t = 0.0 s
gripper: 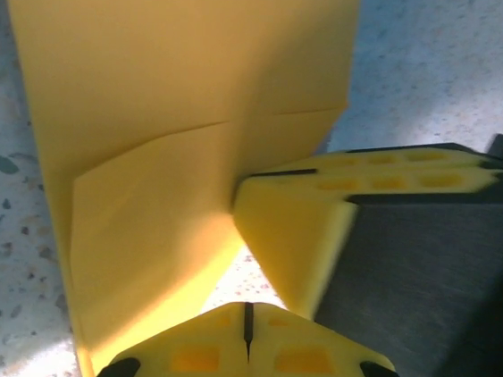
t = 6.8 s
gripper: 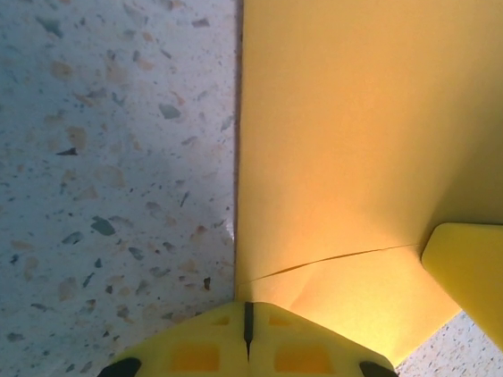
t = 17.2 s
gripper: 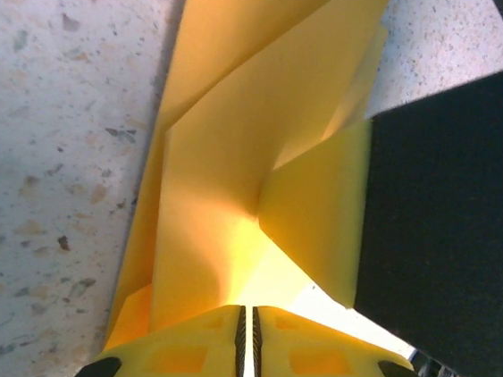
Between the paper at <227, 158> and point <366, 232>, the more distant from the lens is the paper at <227, 158>.
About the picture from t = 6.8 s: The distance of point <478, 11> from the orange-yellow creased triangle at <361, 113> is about 0.05 m.
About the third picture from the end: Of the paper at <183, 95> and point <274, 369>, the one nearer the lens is point <274, 369>.
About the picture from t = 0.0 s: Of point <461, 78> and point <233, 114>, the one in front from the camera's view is point <233, 114>.
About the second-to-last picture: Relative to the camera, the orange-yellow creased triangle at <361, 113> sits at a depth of 0.09 m.
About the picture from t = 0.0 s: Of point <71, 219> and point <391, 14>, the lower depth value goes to point <71, 219>.
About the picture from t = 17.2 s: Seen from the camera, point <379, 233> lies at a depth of 0.06 m.
